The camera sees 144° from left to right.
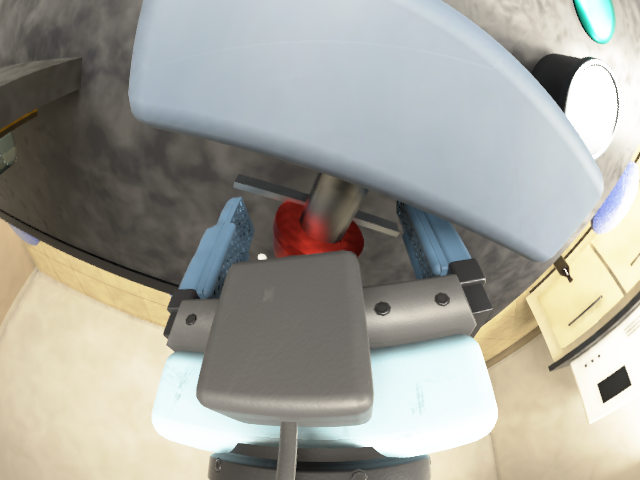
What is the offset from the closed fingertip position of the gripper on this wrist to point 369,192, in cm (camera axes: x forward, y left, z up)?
(9.4, -5.0, 2.5)

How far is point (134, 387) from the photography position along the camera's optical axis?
1.64 m

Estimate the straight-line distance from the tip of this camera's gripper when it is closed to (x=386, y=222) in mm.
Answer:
46

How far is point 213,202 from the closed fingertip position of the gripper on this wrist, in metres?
0.15

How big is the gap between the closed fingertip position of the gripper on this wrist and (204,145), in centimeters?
14.1

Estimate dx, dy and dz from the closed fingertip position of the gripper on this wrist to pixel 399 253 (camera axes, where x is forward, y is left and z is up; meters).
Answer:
(0.151, -0.099, -0.040)

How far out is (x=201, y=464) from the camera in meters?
1.41

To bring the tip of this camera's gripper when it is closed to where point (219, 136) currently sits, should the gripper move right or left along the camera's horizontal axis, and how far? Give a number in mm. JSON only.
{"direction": "left", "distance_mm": 20}

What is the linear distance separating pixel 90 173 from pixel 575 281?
8.673 feet

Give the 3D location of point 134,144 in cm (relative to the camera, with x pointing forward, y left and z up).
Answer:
(20.5, 19.5, 10.1)

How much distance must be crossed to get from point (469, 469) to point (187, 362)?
13.016 ft

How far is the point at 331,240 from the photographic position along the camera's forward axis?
13.0 centimetres

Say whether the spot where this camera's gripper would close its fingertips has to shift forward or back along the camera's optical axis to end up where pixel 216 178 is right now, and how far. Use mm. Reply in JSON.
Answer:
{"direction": "forward", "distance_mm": 82}

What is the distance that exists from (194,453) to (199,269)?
250.1 centimetres

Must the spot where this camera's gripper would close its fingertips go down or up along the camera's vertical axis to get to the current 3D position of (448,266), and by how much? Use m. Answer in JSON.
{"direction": "down", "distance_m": 0.033}

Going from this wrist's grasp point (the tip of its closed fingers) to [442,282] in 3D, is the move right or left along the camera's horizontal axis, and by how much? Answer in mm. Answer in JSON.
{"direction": "right", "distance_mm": 37}

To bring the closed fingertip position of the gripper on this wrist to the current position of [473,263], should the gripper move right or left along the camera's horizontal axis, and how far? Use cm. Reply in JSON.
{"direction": "right", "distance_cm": 5.6}

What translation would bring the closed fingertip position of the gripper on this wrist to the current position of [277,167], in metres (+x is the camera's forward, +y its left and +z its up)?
(0.076, 0.041, 0.046)

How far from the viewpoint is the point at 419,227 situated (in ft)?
0.35

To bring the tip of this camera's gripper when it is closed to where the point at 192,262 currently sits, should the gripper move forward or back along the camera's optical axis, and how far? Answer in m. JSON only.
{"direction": "back", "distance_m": 0.045}
